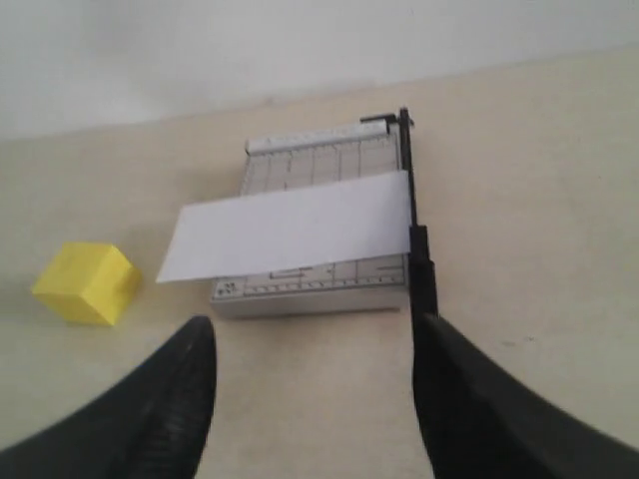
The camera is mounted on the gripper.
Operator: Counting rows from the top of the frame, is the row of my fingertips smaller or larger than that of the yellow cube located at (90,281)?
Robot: The row number is larger for the fingertips.
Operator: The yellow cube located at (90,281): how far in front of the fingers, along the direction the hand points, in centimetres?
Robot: Approx. 31.1 cm.
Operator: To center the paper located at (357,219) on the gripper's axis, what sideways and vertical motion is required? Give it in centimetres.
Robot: Go 4.2 cm right and 9.0 cm down.
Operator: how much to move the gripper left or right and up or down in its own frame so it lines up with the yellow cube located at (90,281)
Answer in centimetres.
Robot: It's 20.7 cm left and 14.3 cm down.
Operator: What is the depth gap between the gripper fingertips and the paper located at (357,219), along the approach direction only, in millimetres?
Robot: 333 mm along the approach axis.
